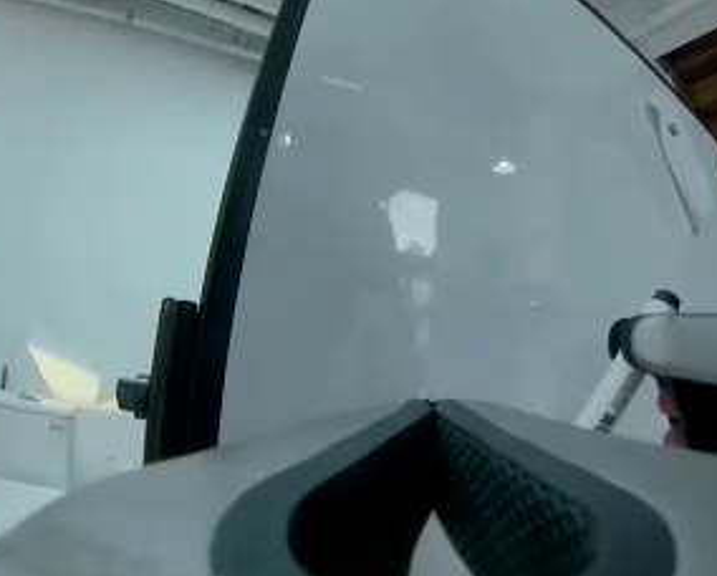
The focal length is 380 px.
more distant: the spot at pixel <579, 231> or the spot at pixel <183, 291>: the spot at pixel <183, 291>
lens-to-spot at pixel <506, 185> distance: 34.2 centimeters
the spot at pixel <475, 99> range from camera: 33.0 centimeters
